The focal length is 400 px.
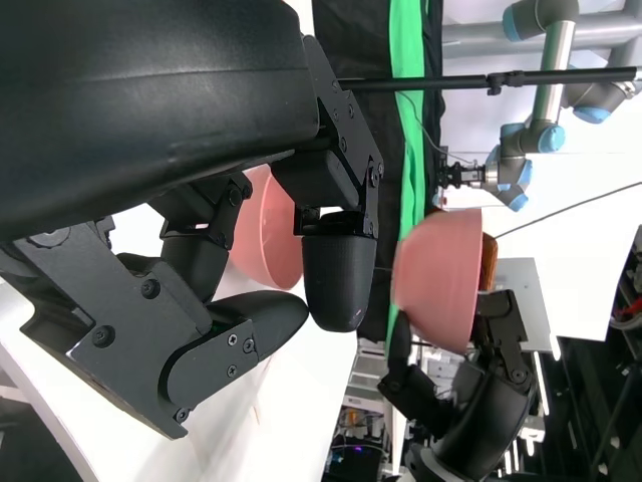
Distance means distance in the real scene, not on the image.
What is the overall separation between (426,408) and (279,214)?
22.2 cm

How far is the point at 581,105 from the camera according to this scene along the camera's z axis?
1.518 meters

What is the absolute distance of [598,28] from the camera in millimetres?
1405

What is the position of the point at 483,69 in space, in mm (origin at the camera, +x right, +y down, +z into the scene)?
(647, -709, 1632)

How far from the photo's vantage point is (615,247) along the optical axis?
1863 millimetres

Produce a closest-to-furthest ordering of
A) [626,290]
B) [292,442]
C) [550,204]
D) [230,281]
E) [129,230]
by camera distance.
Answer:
[129,230], [230,281], [292,442], [550,204], [626,290]

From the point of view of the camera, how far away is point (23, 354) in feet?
0.612

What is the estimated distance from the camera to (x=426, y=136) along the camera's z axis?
3.692 feet

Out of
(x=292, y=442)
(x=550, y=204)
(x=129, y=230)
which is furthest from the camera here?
(x=550, y=204)

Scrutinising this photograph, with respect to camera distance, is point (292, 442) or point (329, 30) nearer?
point (292, 442)

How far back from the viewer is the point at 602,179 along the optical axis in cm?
177.9

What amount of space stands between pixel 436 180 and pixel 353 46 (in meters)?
0.704

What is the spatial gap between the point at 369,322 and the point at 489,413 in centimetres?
87.6

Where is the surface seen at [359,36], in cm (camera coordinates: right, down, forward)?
(6.6, -40.4, 78.2)

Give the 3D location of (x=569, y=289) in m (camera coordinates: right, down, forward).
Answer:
(1.231, 0.246, 2.001)

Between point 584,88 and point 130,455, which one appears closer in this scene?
point 130,455

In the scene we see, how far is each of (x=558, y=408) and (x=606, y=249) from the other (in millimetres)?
3215

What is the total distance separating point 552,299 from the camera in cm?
204.7

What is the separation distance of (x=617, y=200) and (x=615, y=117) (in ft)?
1.219

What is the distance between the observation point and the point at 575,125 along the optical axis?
67.47 inches

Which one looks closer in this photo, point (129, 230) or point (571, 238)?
point (129, 230)

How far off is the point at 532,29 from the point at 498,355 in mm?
1360

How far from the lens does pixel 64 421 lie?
21.0cm
